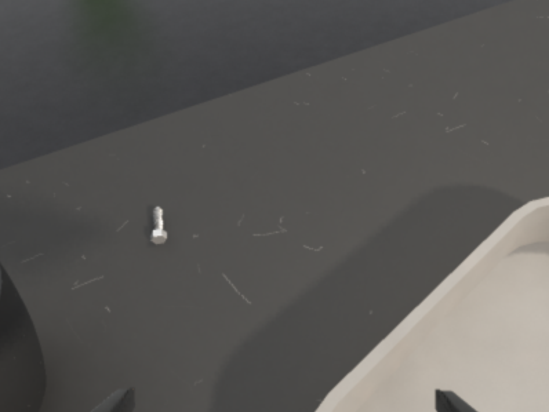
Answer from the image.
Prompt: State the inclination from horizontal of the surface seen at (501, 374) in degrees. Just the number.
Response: 0

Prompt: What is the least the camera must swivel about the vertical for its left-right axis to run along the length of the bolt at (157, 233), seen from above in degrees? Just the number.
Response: 78

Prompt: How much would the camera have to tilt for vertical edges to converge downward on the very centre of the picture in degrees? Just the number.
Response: 42

